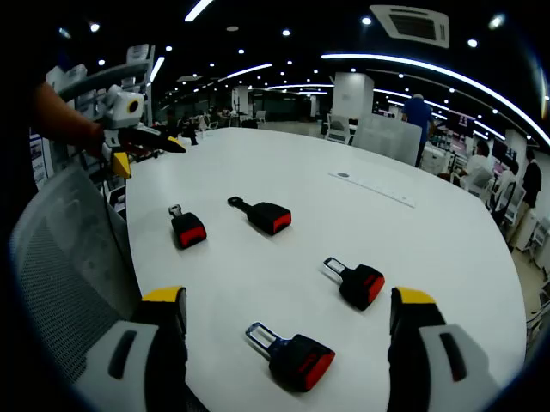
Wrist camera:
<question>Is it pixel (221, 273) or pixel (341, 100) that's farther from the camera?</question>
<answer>The farther one is pixel (341, 100).</answer>
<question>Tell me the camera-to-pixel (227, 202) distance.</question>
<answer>About 15.4 inches from the camera.</answer>
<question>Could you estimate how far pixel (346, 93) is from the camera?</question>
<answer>166.8 inches or so.</answer>
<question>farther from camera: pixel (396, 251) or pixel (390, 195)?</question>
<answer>pixel (390, 195)</answer>
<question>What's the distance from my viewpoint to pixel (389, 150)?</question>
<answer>I'd estimate 37.5 inches.</answer>
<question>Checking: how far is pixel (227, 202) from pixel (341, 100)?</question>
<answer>218.2 inches</answer>
